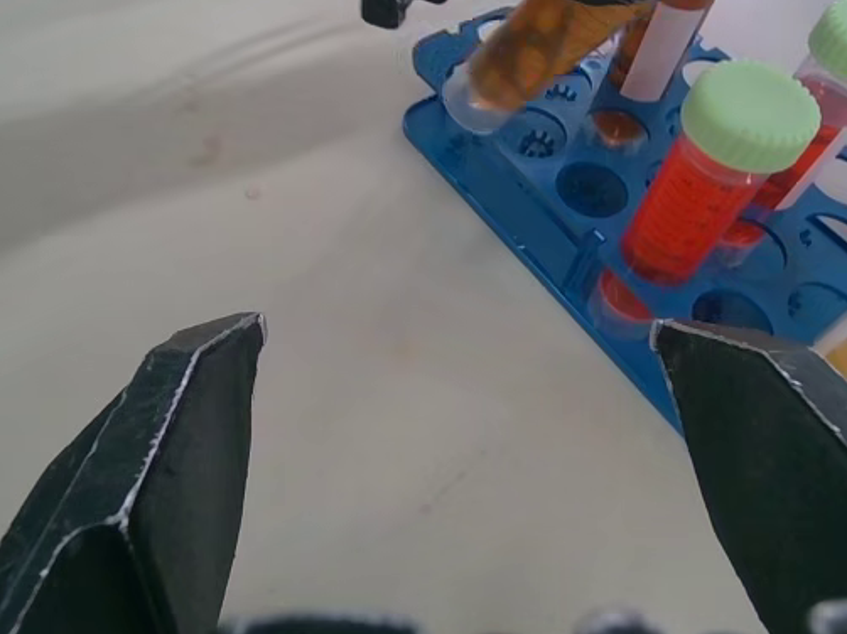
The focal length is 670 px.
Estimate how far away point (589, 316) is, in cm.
26.2
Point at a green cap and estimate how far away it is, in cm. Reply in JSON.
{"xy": [749, 115], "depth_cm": 17.7}
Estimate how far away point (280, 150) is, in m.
0.308
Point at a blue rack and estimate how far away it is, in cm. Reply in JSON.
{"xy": [559, 194], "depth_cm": 25.8}
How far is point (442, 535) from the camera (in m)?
0.219
